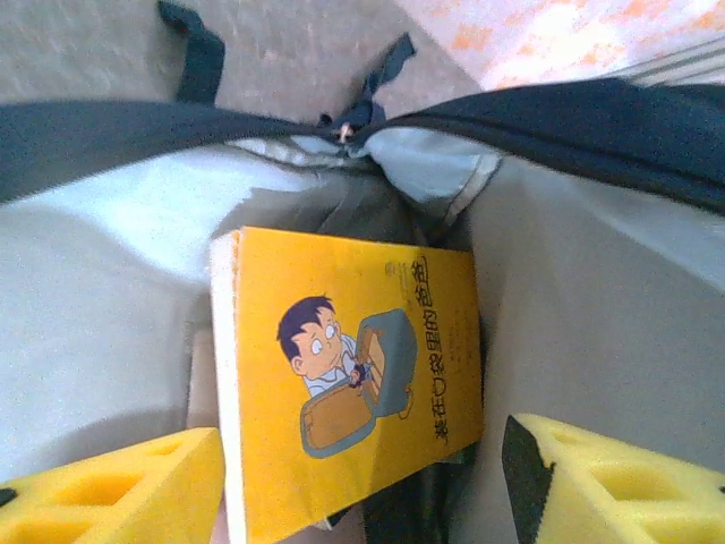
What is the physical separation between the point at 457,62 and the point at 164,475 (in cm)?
65.2

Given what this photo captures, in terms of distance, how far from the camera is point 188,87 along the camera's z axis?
0.923 feet

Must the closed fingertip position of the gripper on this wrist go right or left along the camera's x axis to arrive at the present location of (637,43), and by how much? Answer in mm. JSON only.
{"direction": "right", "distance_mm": 362}

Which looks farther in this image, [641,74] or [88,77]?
[641,74]

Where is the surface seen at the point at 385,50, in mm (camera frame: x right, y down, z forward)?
(30, -236, 469)

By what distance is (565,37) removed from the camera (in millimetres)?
564

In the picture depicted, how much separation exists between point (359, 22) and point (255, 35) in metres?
0.150

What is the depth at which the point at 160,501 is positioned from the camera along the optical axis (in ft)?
0.213

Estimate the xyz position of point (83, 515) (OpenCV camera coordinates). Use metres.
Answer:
(-0.037, 0.033, 0.060)

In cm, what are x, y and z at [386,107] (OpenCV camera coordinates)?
(3.1, -17.3, 46.4)

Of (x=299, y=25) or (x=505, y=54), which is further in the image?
(x=505, y=54)

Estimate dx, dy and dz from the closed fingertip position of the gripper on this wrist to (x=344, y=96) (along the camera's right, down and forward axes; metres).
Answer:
(-0.012, -0.197, 0.316)

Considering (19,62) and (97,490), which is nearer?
(97,490)

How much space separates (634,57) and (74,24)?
2.169 feet

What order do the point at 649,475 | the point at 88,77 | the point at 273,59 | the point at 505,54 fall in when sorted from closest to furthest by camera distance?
the point at 649,475 → the point at 88,77 → the point at 273,59 → the point at 505,54

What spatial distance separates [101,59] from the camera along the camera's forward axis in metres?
0.243

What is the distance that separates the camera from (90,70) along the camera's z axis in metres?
0.238

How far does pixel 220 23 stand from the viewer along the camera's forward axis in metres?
0.307

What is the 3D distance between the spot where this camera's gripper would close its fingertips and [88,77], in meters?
0.247

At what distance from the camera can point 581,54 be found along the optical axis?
1.958 ft

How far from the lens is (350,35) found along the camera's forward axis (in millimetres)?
424

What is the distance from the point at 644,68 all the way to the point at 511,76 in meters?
0.174

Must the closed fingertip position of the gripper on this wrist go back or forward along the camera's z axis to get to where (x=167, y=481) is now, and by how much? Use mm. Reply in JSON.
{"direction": "back", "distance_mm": 26}

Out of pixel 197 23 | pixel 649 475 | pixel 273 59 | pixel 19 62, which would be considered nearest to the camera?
pixel 649 475

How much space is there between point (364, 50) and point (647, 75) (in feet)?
1.420

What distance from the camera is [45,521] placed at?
59 mm

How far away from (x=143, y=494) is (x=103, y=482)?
0.037 ft
